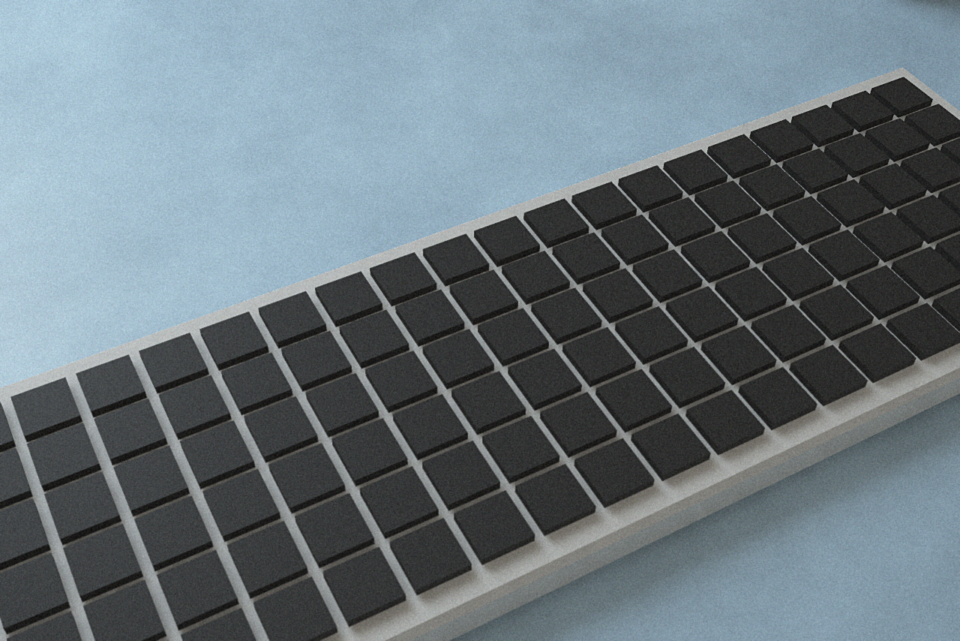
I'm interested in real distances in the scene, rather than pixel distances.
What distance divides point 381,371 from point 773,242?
13.9cm

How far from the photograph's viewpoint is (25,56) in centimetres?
48.3

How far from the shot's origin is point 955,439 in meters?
0.36

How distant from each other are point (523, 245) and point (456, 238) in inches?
0.87

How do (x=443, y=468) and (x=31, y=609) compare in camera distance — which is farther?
(x=443, y=468)

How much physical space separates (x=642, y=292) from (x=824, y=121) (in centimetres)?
11.6

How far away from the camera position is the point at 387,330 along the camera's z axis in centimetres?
36.1

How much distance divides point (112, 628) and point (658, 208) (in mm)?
218

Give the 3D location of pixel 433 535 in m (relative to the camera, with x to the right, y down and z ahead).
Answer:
(-0.012, 0.057, 0.312)

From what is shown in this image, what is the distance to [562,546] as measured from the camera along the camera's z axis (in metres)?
0.31

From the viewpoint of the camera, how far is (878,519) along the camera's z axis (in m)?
0.34

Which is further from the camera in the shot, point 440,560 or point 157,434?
point 157,434

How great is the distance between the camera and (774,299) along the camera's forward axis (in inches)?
14.67

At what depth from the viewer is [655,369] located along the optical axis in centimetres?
35.2

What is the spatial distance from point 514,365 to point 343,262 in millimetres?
84

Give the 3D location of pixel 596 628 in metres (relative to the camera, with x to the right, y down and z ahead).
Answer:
(0.031, 0.082, 0.313)

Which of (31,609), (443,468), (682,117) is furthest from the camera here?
(682,117)

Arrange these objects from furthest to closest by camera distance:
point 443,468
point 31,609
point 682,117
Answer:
point 682,117, point 443,468, point 31,609

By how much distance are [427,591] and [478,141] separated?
0.20 meters

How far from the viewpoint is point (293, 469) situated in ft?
1.07

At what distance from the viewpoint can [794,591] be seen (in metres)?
0.32

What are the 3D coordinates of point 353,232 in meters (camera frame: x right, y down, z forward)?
(-0.044, -0.031, 0.415)
